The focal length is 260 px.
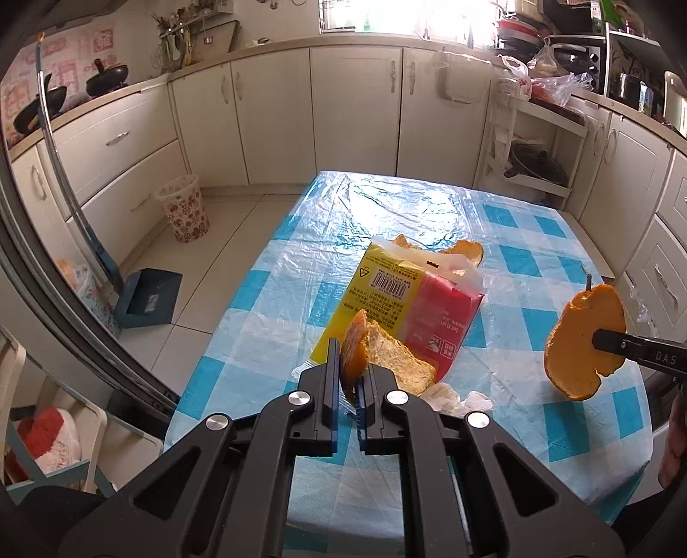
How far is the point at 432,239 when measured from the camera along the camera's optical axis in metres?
0.325

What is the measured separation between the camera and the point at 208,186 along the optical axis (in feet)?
4.158

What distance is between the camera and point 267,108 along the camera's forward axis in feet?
3.136

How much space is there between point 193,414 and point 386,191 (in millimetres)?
399

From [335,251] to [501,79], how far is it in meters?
0.990

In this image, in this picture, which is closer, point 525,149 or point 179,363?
point 179,363

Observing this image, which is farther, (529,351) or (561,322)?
(529,351)

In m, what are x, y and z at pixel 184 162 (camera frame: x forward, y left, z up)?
(1.154, 0.850, 0.628)

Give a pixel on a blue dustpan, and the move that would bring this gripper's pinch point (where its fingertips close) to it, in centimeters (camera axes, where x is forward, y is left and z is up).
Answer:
(148, 296), offset (67.4, 72.5, -3.3)

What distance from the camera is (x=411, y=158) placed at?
104.3 cm

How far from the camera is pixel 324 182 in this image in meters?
0.434

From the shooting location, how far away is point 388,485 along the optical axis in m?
0.133

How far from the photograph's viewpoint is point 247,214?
1187 mm

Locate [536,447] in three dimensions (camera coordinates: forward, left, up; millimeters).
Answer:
(134, -155, -134)

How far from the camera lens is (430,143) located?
0.974 meters

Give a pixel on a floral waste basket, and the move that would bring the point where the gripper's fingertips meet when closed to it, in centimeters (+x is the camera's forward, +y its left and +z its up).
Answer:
(183, 208), offset (80.7, 66.1, 32.7)

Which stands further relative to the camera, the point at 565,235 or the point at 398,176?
the point at 398,176

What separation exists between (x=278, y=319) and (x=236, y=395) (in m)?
0.081

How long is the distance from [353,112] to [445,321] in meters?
1.046
